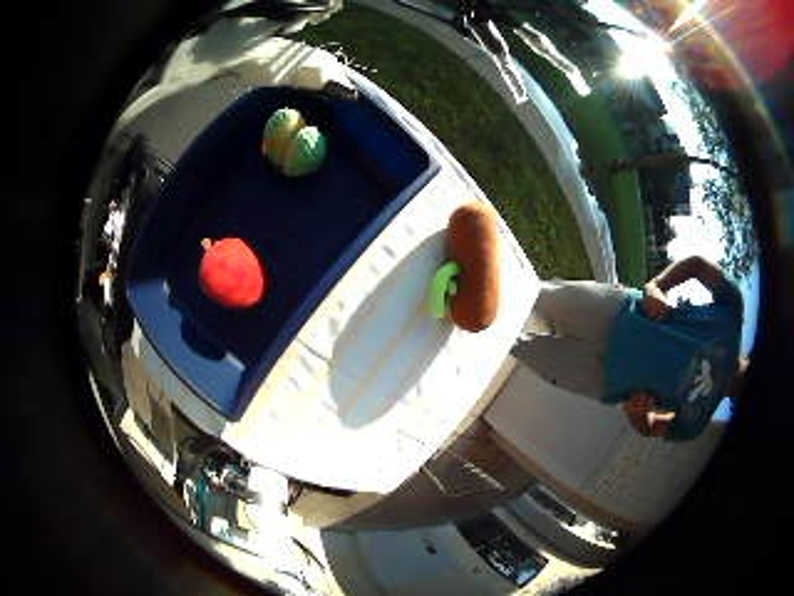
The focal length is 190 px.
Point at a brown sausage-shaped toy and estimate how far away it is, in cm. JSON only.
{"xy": [472, 234], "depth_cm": 25.5}
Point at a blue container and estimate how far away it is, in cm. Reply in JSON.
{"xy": [311, 224], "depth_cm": 22.6}
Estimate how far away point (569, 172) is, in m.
1.89
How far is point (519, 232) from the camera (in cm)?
144.4
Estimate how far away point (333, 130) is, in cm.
21.8
